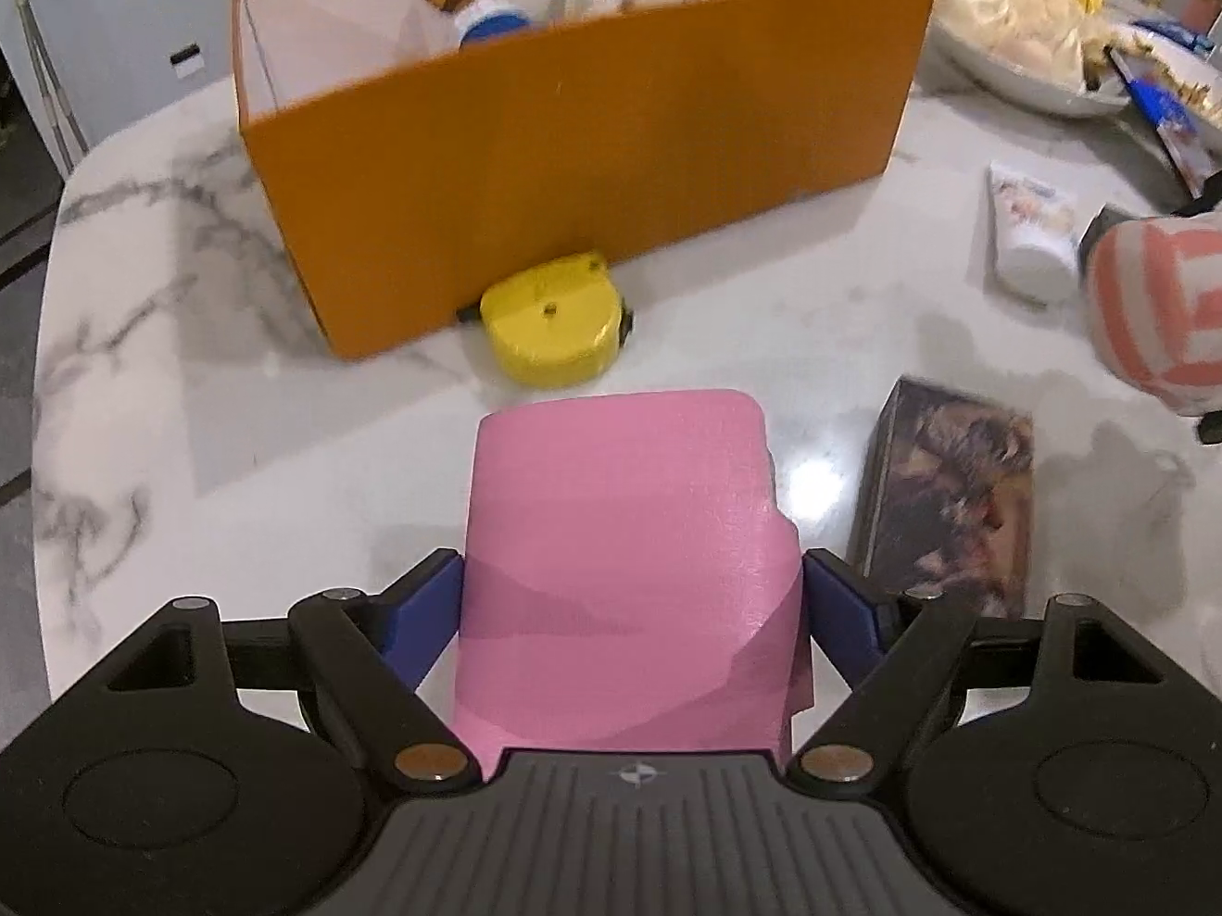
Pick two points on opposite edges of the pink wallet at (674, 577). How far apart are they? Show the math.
True size ~ 6.9 cm
Opposite edges: (464, 587), (801, 572)
Size in the image = sqrt((801 - 464)**2 + (587 - 572)**2) = 337 px
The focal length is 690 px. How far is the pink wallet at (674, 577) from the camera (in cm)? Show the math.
Depth = focal length * true size / size in the image = 690 * 6.9 / 337 = 14.1 cm
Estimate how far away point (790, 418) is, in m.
0.257
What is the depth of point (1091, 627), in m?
0.079
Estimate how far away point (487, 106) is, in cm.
21.1
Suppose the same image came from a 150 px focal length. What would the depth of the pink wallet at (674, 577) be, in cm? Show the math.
Depth = focal length * true size / size in the image = 150 * 6.9 / 337 = 3.1 cm
